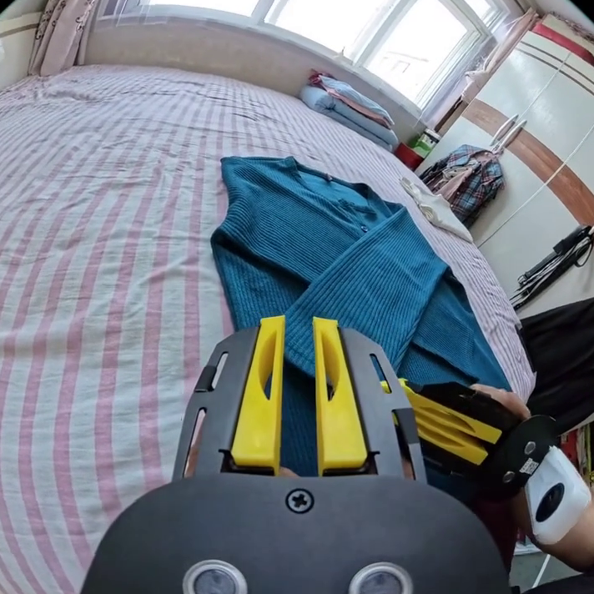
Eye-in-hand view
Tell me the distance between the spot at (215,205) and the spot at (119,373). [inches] ~12.9 in.
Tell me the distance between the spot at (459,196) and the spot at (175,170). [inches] ~94.1 in.
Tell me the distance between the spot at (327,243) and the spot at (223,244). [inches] ~7.9 in.
